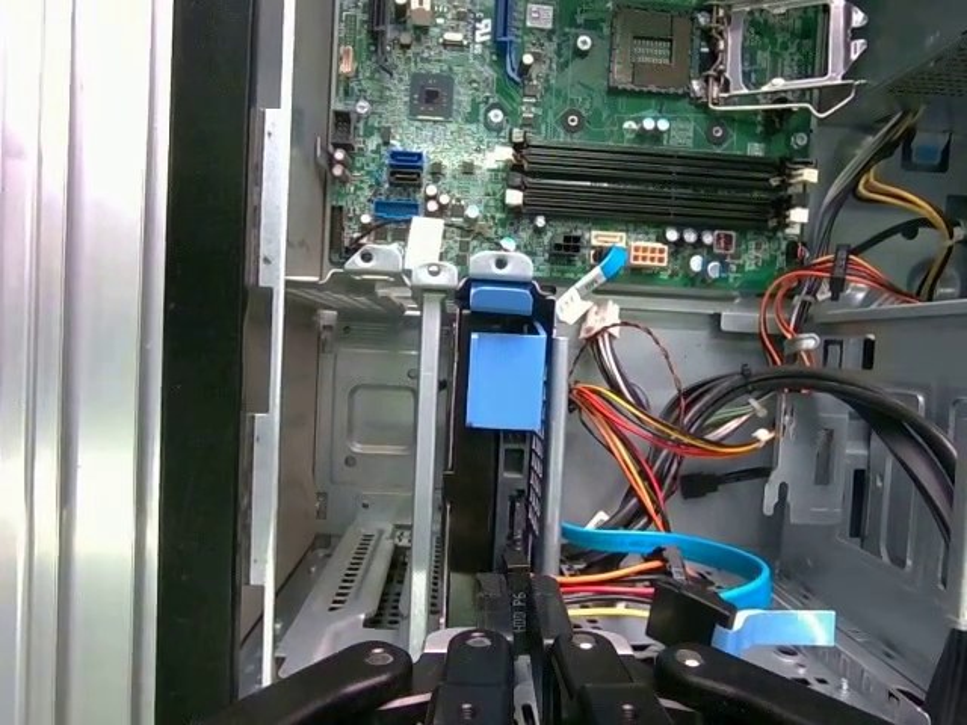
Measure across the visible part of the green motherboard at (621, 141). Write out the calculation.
True size: about 24.1 cm
Edges: (334, 130), (808, 149)
Size in pixels = sqrt((808 - 334)^2 + (149 - 130)^2) = 474 px
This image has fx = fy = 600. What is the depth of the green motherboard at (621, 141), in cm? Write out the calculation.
Depth = focal length * true size / size in pixels = 600 * 24.1 / 474 = 30.5 cm
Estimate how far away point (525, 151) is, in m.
0.292
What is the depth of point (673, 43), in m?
0.299
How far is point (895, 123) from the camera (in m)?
0.294
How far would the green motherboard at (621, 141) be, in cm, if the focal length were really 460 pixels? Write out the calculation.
Depth = focal length * true size / size in pixels = 460 * 24.1 / 474 = 23.4 cm
